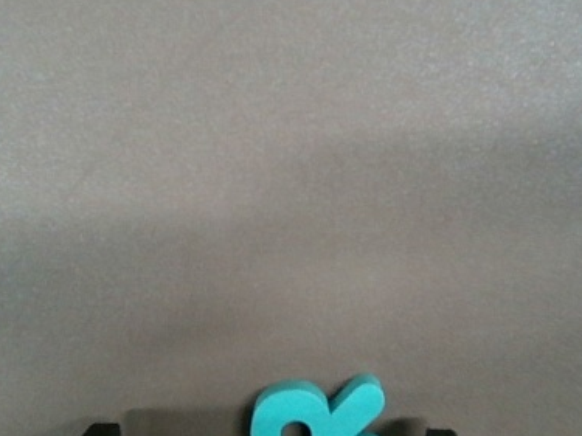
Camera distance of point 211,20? 146 mm
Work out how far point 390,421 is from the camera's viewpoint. 155 mm
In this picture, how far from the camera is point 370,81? 147 mm
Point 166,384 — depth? 153 mm
